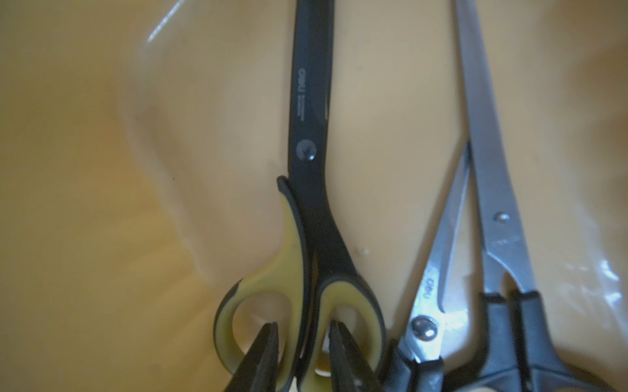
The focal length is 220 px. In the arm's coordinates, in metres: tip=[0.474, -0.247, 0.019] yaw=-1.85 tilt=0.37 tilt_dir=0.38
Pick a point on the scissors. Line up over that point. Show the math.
Scissors: pixel (312, 245)
Where the gripper would land: (306, 327)
Gap right in the picture: about 0.002 m
Gap up in the picture: about 0.035 m
Picture right, in the arm's axes = (cos(yaw), sin(yaw)) = (cos(-1.85), sin(-1.85)) = (-0.276, -0.961)
Picture up, in the arm's axes = (-sin(yaw), cos(yaw)) = (0.961, -0.276)
Move = gap right * picture right + gap up * picture up = 0.002 * (-0.276, -0.961) + 0.035 * (0.961, -0.276) = (0.033, -0.012) m
Goal = tip + move = (0.474, -0.247) + (0.033, -0.012) = (0.507, -0.259) m
Distance to move = sqrt(0.033^2 + (-0.012)^2) = 0.035 m
Lined up to begin with (within 0.02 m)? 0.035 >= 0.02, so no
